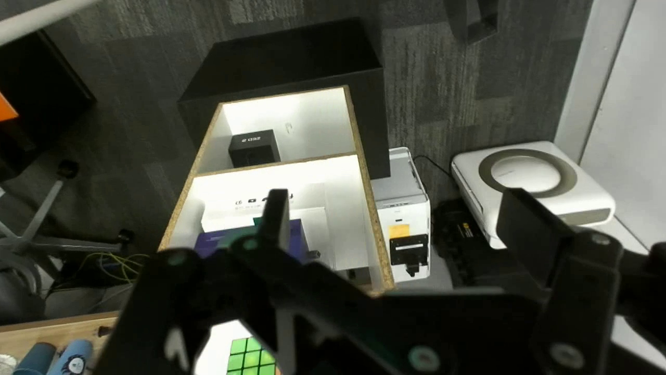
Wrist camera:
Question: depth from camera for the point at (x=328, y=169)
Tell me briefly.
Answer: Maybe 63.2 cm.

Question: What depth would a depth sensor at the camera report for the point at (x=153, y=245)? Answer in a sentence.
Answer: I'd say 161.8 cm.

Question: Give me the direct distance from the point at (x=131, y=272) to the point at (x=342, y=165). Tell me briefly.
Answer: Estimated: 139.1 cm.

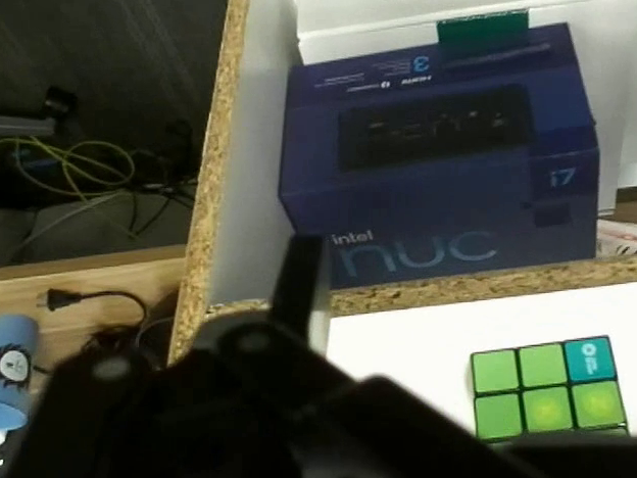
Question: depth from camera for the point at (x=623, y=28)
Tell me briefly.
Answer: Maybe 41.1 cm.

Question: What depth would a depth sensor at the camera report for the point at (x=511, y=70)? Answer in a sentence.
Answer: I'd say 39.0 cm.

Question: Give me the direct distance from the point at (x=116, y=330) to the point at (x=44, y=423). Tell me briefly.
Answer: Estimated: 87.5 cm.

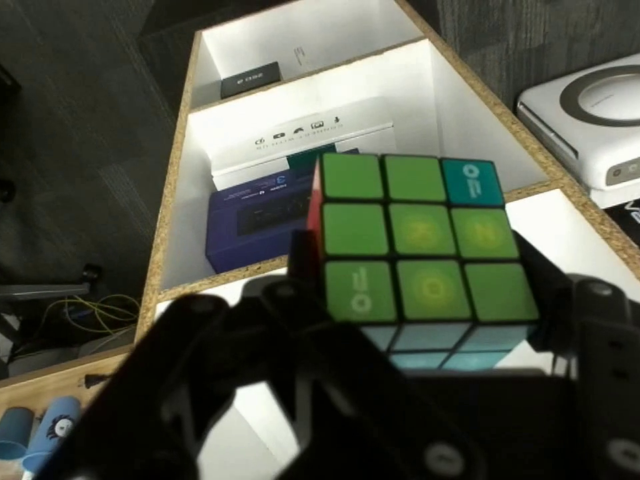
Question: depth from camera for the point at (x=385, y=57)
Tell me briefly.
Answer: Maybe 53.1 cm.

Question: What depth would a depth sensor at the camera report for the point at (x=397, y=75)? Answer in a sentence.
Answer: I'd say 54.0 cm.

Question: Give me the direct distance from the point at (x=301, y=222) to the point at (x=363, y=138). Tell me briefly.
Answer: Estimated: 13.1 cm.

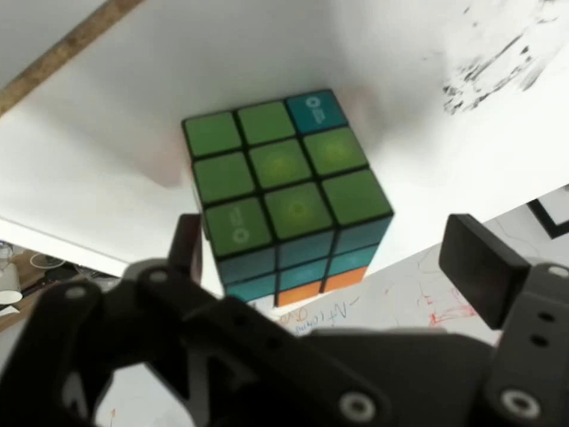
Question: depth from camera for the point at (x=309, y=198)
Tell me briefly.
Answer: Maybe 15.5 cm.

Question: What depth would a depth sensor at the camera report for the point at (x=280, y=32)? Answer in a sentence.
Answer: I'd say 15.6 cm.

Question: Give me the direct distance from the point at (x=545, y=308) to the point at (x=470, y=289). Tell me briefly.
Answer: Estimated: 5.3 cm.

